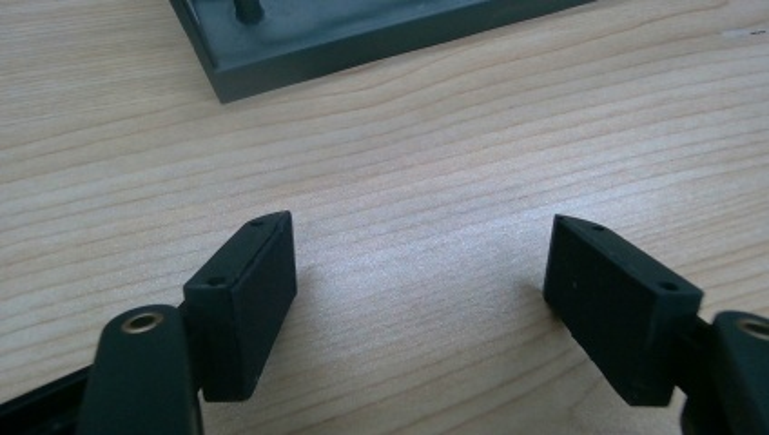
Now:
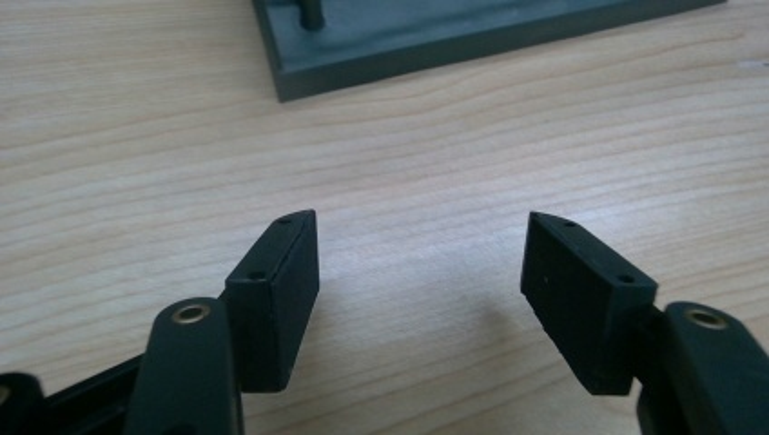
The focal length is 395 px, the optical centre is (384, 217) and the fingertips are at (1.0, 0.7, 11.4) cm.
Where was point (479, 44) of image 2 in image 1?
[437, 28]
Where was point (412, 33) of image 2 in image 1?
[363, 19]
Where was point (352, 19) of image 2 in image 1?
[294, 8]
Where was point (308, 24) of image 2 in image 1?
[244, 17]
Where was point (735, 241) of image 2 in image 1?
[721, 229]
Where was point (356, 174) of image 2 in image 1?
[301, 176]
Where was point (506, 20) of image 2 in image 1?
[465, 1]
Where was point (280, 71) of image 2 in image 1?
[215, 70]
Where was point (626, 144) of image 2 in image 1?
[599, 127]
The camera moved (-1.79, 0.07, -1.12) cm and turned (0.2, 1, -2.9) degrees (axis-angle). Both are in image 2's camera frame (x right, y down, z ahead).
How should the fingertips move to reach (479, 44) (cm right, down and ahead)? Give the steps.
Same point in image 1: (437, 28)
Lens distortion: small
With the camera's turn undone = (437, 28) rotated by (-0.2, -1, 2.9) degrees = (439, 33)
Shift in x = 439 - 479 = -40 px
Pixels from centre = 439 - 384 = 55 px
Depth = (focal length * move right - pixels from centre * move ahead) / shift = (395 * (-1.79) - 55 * (-1.12)) / (-40) = (-707.05 - (-61.6)) / (-40) = -645.45 / (-40) = 16.1 cm
Right of the camera = (x - centre x) * depth / focal length = (479 - 384) * 16.1 / 395 = 3.9 cm
Down from the camera = (y - centre y) * depth / focal length = (44 - 217) * 16.1 / 395 = -7.1 cm
From the fingertips = (right, down, depth) - fingertips = (3.9, -7.1, 16.1) - (1.0, 0.7, 11.4) = (2.9, -7.8, 4.7) cm
If I closed now, would that point be between the fingertips? no
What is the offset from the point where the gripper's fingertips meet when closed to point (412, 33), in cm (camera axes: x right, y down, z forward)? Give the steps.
Same point in image 1: (363, 19)
Lens distortion: small
With the camera's turn undone = (363, 19) rotated by (-0.2, -1, 2.9) degrees = (366, 20)
Shift in x = 366 - 412 = -46 px
Pixels from centre = 366 - 384 = -18 px
Depth = (focal length * move right - pixels from centre * move ahead) / shift = (395 * (-1.79) - (-18) * (-1.12)) / (-46) = (-707.05 - 20.16) / (-46) = -727.21 / (-46) = 15.8 cm
Right of the camera = (x - centre x) * depth / focal length = (412 - 384) * 15.8 / 395 = 1.1 cm
Down from the camera = (y - centre y) * depth / focal length = (33 - 217) * 15.8 / 395 = -7.4 cm
From the fingertips = (right, down, depth) - fingertips = (1.1, -7.4, 15.8) - (1.0, 0.7, 11.4) = (0.1, -8.1, 4.4) cm
If I closed now, would that point be between the fingertips? no
